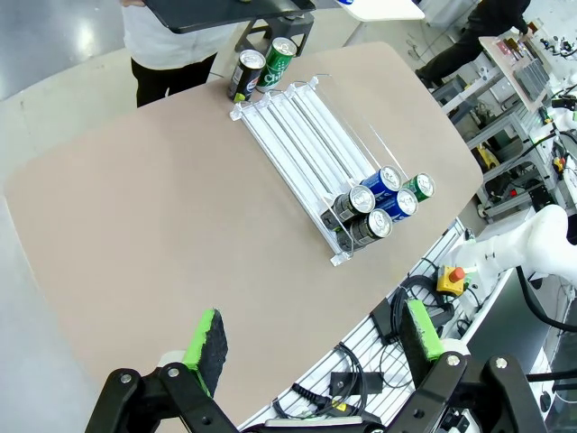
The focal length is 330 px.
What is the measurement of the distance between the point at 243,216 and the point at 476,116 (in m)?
2.912

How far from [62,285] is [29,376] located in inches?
38.51

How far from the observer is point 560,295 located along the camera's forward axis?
2.589 meters

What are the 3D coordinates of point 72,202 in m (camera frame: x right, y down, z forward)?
(-0.373, -0.031, 0.481)

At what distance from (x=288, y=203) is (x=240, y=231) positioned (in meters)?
0.115

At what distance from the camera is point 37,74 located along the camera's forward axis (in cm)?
132.0

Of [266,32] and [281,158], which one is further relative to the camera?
[266,32]

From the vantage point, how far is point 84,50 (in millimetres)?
1472

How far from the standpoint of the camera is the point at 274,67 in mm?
625

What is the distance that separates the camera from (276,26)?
154.5cm

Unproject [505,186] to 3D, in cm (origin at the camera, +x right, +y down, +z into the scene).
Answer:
(173.0, -27.1, 218.8)

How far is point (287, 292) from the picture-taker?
0.586m

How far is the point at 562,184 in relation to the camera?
1713 millimetres

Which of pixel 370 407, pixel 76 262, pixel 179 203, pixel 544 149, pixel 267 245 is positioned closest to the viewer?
pixel 76 262

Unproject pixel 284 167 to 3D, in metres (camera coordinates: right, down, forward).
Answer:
(-0.006, -0.107, 0.654)

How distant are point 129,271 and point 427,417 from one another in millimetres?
517

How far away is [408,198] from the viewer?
576mm

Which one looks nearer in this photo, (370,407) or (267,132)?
(267,132)

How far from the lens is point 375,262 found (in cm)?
68.2

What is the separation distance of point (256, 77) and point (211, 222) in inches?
11.76

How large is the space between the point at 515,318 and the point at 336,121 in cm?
93.5

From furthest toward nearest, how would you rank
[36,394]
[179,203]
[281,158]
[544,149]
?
[544,149] > [36,394] > [281,158] > [179,203]

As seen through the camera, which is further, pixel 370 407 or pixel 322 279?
pixel 370 407
